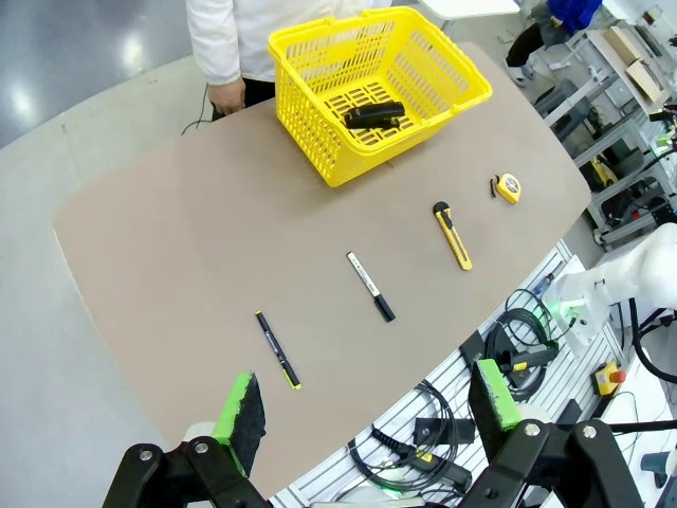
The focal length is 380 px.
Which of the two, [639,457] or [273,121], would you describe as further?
[639,457]

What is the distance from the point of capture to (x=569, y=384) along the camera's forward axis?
888 millimetres

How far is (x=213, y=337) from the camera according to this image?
21.83 inches

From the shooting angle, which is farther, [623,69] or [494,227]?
[623,69]

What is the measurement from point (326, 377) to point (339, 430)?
88mm

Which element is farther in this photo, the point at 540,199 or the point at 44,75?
the point at 44,75

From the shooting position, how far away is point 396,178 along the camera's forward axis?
732 mm

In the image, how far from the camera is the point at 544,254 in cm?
79.7

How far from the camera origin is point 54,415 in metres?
1.099

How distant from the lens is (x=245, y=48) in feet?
2.290

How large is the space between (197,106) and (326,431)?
1.665 m

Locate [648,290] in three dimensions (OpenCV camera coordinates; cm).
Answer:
(68.1, 7.1, 63.6)

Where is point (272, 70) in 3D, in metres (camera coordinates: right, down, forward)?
(-0.143, -0.414, 0.770)

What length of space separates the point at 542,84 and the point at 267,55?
112.73 inches

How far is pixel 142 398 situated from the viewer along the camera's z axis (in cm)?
49.7

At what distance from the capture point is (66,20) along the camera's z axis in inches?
62.96

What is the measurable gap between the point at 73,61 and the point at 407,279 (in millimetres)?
2122
